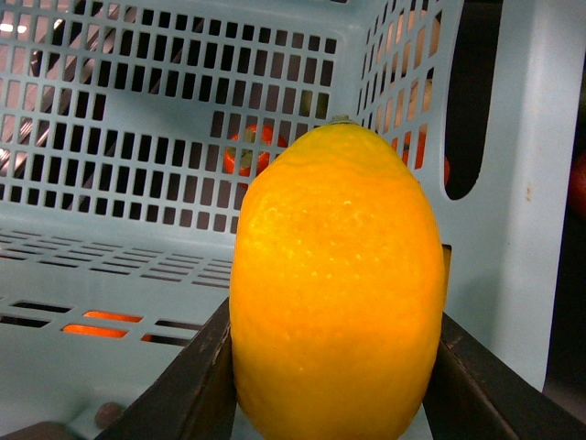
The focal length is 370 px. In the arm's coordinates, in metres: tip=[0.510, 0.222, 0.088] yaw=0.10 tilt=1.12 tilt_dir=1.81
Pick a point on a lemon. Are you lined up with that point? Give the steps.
Lemon: pixel (334, 285)
Spot straight below the gripper: (321, 306)
Error right in the image ≈ 0.008 m
Error up in the image ≈ -0.009 m (measured parallel to the ground, though from here the point appears above the landing spot)
Image right, in the arm's axes = (cos(yaw), sin(yaw)) = (cos(0.10), sin(0.10)) = (0.995, 0.100)
Image up, in the arm's axes = (-sin(yaw), cos(yaw)) = (-0.100, 0.995)
Move = error right · image right + error up · image up = 0.008 · (0.995, 0.100) + (-0.009) · (-0.100, 0.995) = (0.009, -0.008) m
New position = tip + move = (0.510, 0.222) + (0.009, -0.008) = (0.519, 0.214) m
Distance to move = √(0.009² + (-0.008)²) = 0.012 m
Lined up (within 0.02 m)? 0.012 < 0.02, so yes
